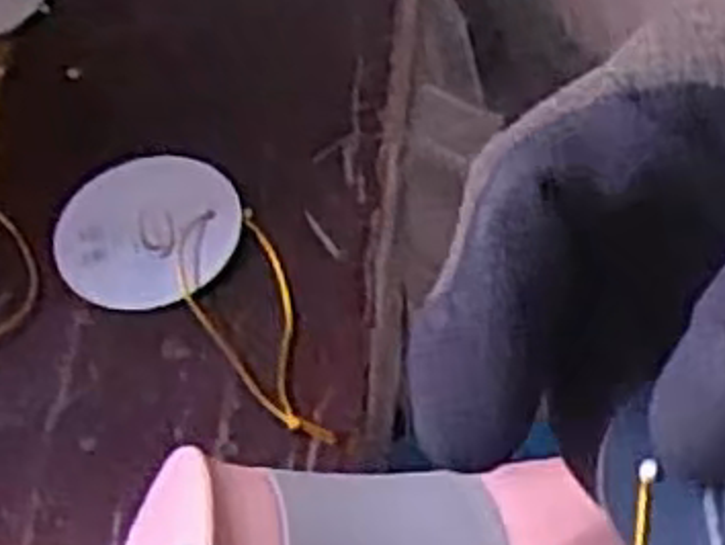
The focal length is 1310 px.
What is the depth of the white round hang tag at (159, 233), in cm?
38.0
